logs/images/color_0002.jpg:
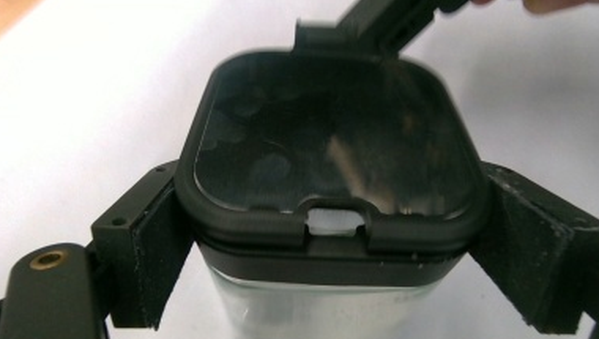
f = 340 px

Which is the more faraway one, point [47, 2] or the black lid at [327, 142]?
point [47, 2]
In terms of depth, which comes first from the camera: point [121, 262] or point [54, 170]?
point [121, 262]
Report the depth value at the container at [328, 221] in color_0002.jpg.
approx. 7.7 cm
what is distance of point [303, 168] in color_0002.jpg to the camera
approx. 8.2 cm
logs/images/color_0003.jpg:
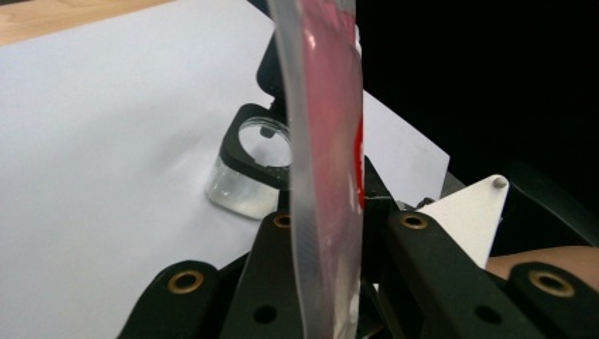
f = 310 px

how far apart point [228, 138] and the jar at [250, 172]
approx. 3.4 cm
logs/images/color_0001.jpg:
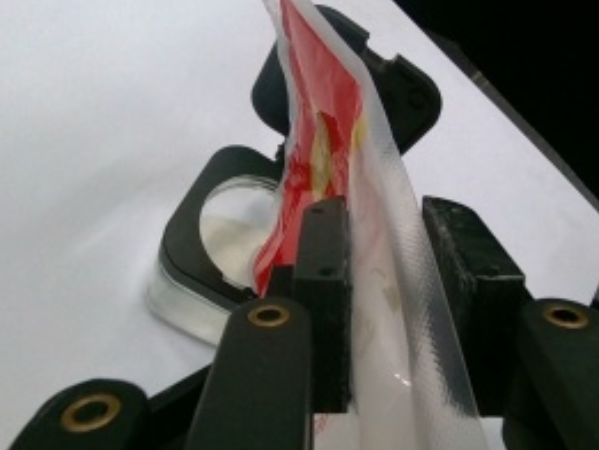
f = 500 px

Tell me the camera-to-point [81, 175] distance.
approx. 29.3 cm
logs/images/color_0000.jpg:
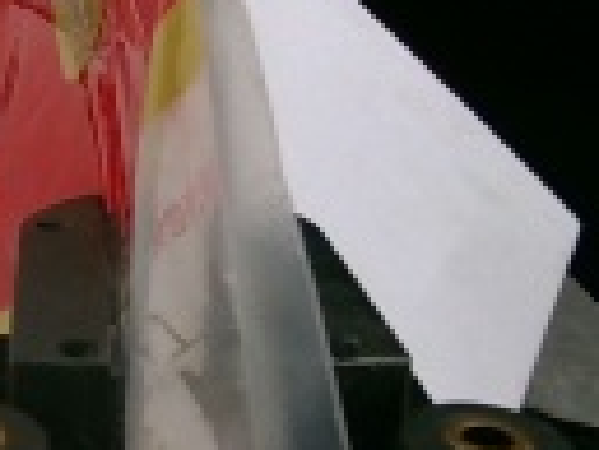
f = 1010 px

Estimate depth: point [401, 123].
approx. 46.9 cm
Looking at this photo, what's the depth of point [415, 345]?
approx. 40.5 cm
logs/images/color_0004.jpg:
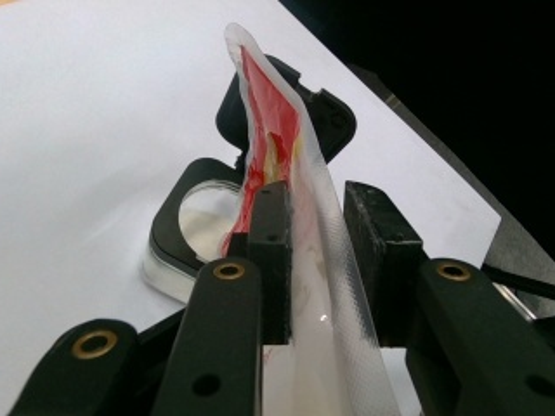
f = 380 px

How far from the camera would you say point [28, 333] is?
approx. 23.5 cm
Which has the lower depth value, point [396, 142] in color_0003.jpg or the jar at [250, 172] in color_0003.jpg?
the jar at [250, 172] in color_0003.jpg
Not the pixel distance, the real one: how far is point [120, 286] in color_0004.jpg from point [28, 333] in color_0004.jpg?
approx. 6.0 cm
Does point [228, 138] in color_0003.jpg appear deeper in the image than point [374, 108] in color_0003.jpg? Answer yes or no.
no
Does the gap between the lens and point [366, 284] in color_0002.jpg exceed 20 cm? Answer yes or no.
no
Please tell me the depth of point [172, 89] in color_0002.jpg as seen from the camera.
approx. 21.9 cm
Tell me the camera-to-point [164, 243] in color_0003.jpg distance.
approx. 26.4 cm
